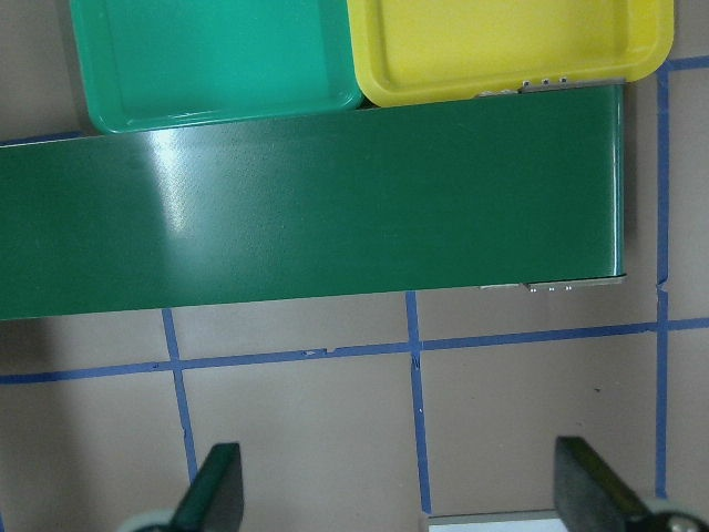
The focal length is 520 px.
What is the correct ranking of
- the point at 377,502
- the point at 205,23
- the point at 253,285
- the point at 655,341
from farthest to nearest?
the point at 377,502, the point at 655,341, the point at 205,23, the point at 253,285

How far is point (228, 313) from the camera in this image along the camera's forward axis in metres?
0.521

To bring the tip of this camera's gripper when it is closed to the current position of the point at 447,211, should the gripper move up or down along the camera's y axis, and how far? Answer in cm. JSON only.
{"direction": "up", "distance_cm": 10.2}

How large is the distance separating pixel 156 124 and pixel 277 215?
16.4cm

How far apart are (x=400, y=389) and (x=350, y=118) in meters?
0.274

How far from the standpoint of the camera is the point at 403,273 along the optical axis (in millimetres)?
428

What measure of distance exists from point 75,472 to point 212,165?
0.393 meters

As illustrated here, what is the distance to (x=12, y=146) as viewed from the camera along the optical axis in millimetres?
423

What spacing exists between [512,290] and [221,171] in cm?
29.2

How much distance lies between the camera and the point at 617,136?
15.87 inches

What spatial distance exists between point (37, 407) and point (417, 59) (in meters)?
0.531

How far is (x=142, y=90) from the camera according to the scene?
1.583ft

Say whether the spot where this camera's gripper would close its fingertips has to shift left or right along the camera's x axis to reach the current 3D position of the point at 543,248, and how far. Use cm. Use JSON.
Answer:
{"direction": "right", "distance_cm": 14.0}

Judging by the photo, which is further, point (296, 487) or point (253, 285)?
point (296, 487)

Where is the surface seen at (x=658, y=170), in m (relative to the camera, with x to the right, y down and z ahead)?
(0.277, -0.088, 0.471)

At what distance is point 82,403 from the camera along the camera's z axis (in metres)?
0.550

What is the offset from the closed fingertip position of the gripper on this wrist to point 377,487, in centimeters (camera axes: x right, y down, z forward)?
(1.0, 17.7, 38.8)

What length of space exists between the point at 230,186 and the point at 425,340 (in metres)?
0.240

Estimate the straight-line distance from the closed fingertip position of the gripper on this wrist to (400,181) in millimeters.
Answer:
287

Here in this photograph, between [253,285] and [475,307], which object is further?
[475,307]

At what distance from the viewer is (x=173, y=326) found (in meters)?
0.527

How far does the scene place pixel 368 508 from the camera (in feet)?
1.817

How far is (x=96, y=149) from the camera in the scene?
1.383 ft

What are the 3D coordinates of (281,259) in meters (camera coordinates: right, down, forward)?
(-0.063, -0.005, 0.432)

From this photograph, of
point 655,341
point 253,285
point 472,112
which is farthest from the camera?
point 655,341

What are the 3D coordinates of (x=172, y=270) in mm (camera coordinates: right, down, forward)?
(-157, 4, 438)

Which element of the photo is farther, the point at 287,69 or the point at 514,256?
the point at 287,69
